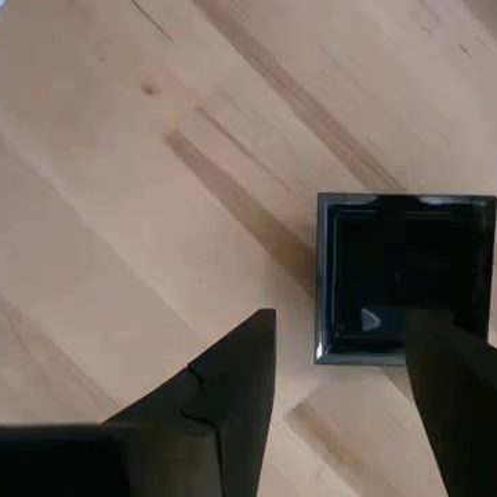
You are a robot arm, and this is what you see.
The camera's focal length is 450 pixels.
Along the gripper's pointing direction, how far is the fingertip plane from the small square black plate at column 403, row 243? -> about 0.056 meters
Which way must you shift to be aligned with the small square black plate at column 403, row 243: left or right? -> right
